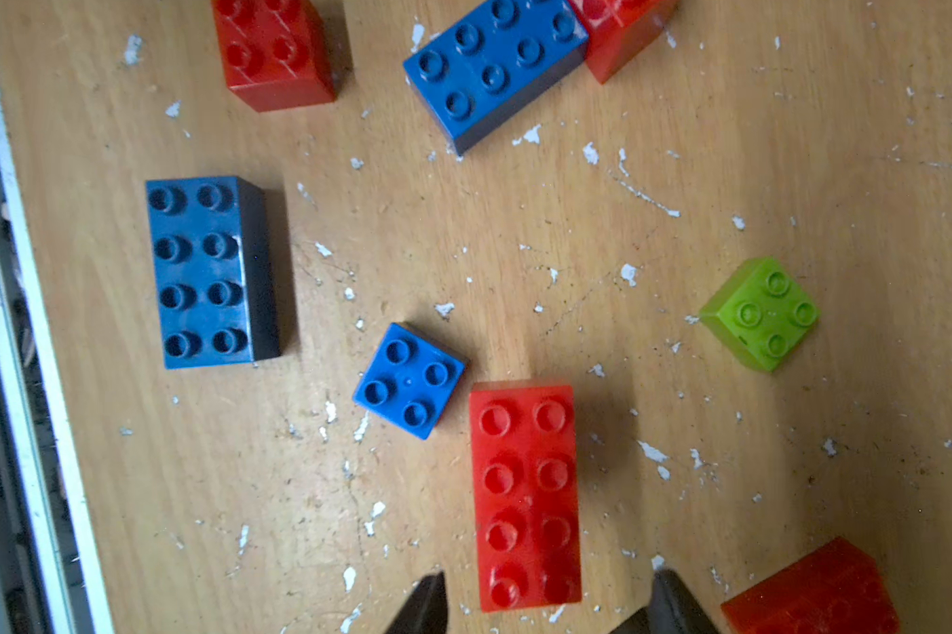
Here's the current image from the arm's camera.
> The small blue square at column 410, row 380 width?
The small blue square at column 410, row 380 measures 3.1 cm across.
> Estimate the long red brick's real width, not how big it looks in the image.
The span of the long red brick from edge to edge is 3.1 cm.
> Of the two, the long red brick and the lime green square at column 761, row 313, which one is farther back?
Of the long red brick and the lime green square at column 761, row 313, the more remote from the camera is the lime green square.
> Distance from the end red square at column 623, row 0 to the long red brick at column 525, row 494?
The distance of the long red brick from the end red square at column 623, row 0 is about 15.1 cm.
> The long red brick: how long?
The longest side of the long red brick is approximately 6.2 cm.
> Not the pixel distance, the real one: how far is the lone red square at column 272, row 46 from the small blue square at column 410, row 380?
A straight line from the lone red square at column 272, row 46 to the small blue square at column 410, row 380 would be 11.8 cm long.
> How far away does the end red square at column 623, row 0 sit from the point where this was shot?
The estimated depth of the end red square at column 623, row 0 from the camera is 15.0 cm.
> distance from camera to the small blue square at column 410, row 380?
From the look of it, the small blue square at column 410, row 380 is 17.0 cm from the camera.
